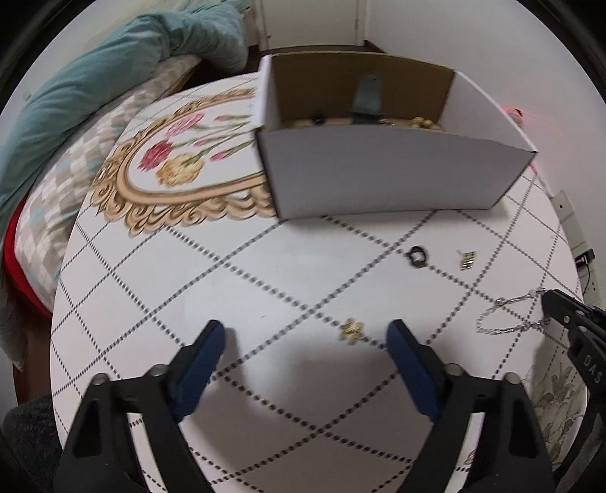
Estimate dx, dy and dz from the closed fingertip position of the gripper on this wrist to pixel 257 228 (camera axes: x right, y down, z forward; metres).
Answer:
(-0.030, -0.054, 0.015)

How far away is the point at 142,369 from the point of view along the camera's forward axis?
110 millimetres

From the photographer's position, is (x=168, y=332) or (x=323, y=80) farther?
(x=323, y=80)

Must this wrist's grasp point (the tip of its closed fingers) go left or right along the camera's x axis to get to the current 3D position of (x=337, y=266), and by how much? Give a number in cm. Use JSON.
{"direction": "right", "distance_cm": 1.9}

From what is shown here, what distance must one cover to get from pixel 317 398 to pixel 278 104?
22.0 centimetres

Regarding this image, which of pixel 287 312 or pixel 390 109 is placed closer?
pixel 287 312

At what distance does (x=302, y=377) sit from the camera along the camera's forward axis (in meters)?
0.110

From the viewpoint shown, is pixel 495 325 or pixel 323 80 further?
pixel 323 80

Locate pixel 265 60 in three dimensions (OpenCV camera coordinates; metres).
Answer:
(-0.029, -0.146, 0.124)

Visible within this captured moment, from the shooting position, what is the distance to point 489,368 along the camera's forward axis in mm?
100

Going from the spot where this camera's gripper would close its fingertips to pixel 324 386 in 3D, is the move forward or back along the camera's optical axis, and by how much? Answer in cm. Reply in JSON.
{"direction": "back", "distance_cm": 2.3}

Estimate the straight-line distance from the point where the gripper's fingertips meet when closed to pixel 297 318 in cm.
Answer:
0.9

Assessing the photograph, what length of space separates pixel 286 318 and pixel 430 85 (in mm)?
233

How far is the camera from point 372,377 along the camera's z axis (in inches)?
4.23

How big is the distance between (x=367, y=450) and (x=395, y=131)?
0.159 meters

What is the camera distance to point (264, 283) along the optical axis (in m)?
0.131

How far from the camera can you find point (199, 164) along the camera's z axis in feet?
0.577

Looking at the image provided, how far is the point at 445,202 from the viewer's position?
0.451 feet

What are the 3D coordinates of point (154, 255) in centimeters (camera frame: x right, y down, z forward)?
(-10.8, -0.2, 14.2)

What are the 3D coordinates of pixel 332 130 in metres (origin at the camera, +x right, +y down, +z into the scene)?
(0.011, -0.052, 0.085)

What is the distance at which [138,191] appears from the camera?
0.171m

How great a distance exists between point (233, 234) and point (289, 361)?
85mm

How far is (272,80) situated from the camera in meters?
0.135

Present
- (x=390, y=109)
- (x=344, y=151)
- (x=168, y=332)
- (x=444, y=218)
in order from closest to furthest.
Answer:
(x=344, y=151)
(x=168, y=332)
(x=444, y=218)
(x=390, y=109)

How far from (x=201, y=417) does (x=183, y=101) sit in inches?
14.10

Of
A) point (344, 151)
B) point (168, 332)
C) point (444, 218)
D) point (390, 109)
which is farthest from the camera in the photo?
point (390, 109)

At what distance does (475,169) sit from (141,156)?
1.001ft
